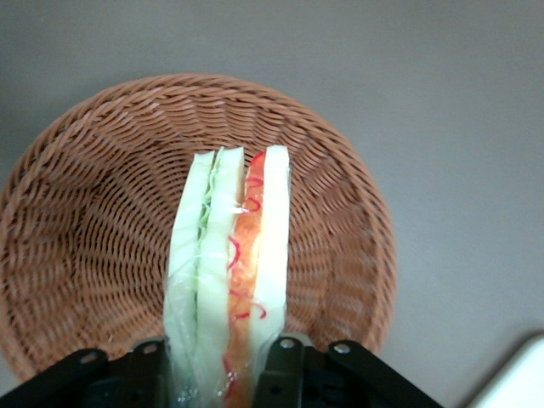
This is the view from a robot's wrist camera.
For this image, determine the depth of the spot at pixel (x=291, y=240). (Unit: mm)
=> 287
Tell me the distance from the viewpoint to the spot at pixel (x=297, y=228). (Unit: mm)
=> 286
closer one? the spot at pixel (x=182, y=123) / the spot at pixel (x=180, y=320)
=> spot at pixel (x=180, y=320)
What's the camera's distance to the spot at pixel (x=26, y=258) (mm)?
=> 244
